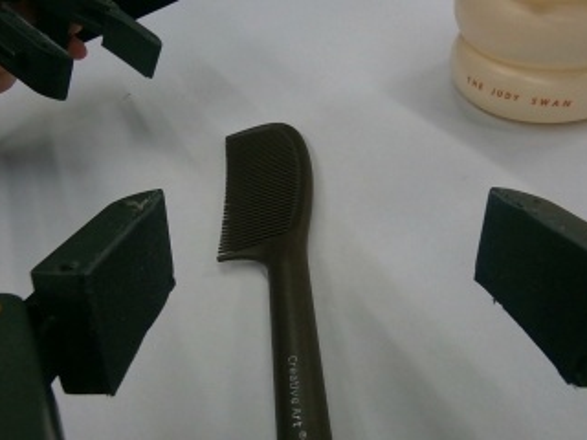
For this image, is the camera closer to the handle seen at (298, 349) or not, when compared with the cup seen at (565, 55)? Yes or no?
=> Yes
